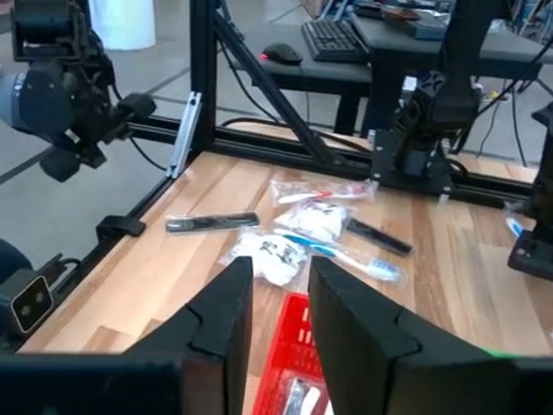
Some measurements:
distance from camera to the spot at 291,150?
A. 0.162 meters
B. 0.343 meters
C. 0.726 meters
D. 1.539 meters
C
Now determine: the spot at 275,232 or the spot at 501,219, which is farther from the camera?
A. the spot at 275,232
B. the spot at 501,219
B
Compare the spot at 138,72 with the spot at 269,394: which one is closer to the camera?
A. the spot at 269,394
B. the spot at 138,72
A
